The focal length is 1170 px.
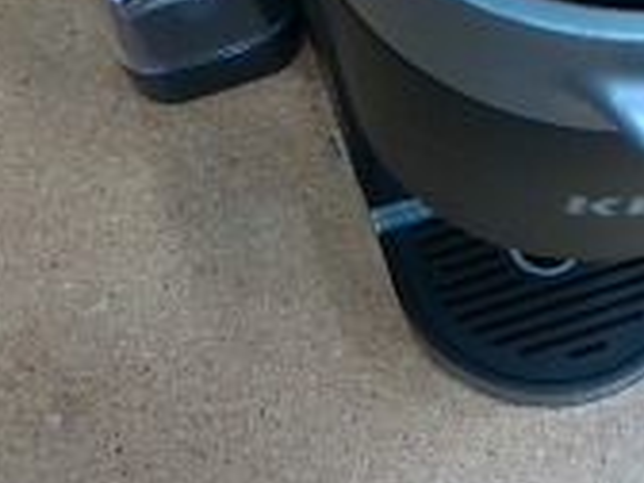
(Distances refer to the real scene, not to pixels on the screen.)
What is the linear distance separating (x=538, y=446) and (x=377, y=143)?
21.7 centimetres

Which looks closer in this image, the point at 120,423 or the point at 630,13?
the point at 630,13

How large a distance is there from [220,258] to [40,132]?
0.10 metres

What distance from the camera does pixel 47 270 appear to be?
49.2cm

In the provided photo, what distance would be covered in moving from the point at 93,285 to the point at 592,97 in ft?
1.12

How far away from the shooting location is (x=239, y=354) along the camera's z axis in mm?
471

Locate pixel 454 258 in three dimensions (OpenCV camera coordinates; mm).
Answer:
(50, 7, 444)

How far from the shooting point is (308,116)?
49.9 cm

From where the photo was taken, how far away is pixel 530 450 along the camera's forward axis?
1.460ft

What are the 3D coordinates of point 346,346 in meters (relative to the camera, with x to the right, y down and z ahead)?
(0.010, 0.042, 0.466)

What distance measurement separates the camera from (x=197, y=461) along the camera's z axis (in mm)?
459

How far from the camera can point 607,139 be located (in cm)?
19.7

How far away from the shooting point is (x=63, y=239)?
49.5 cm

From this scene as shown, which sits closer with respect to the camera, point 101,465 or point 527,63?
point 527,63

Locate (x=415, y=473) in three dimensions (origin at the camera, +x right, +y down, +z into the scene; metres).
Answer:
(0.036, 0.088, 0.448)

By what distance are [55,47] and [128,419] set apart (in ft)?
0.56

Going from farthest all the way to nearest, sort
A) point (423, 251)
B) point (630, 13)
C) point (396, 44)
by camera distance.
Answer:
point (423, 251) → point (396, 44) → point (630, 13)

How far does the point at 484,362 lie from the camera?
1.407 ft

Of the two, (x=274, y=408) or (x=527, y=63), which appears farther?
(x=274, y=408)

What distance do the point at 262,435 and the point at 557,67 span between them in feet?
1.02

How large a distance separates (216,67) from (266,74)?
0.03 m

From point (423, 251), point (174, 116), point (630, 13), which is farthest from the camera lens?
point (174, 116)

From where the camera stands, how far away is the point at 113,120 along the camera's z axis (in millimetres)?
510
